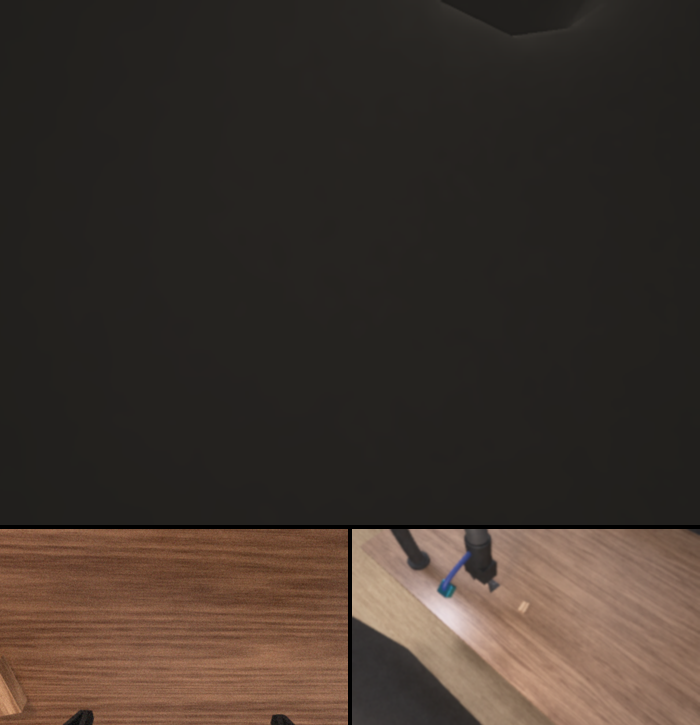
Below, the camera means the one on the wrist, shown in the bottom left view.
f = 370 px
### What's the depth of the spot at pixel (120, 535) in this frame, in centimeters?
Close to 22.0 cm.

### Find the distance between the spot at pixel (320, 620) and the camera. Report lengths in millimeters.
Roughly 253 mm.

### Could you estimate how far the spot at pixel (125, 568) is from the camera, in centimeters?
That's 23.0 cm.

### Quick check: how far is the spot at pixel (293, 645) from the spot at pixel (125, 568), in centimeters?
About 12.9 cm.

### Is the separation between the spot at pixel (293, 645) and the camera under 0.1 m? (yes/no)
no

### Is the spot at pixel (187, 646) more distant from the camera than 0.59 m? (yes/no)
no

